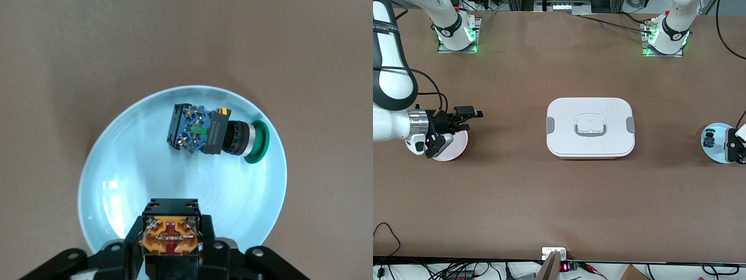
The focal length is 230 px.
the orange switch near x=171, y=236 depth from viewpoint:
12.7 centimeters
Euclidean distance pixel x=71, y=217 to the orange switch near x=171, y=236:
10.7 centimeters
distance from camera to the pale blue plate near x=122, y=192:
19.2 centimeters
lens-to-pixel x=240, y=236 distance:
23.6 centimeters
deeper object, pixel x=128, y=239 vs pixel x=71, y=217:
pixel x=71, y=217
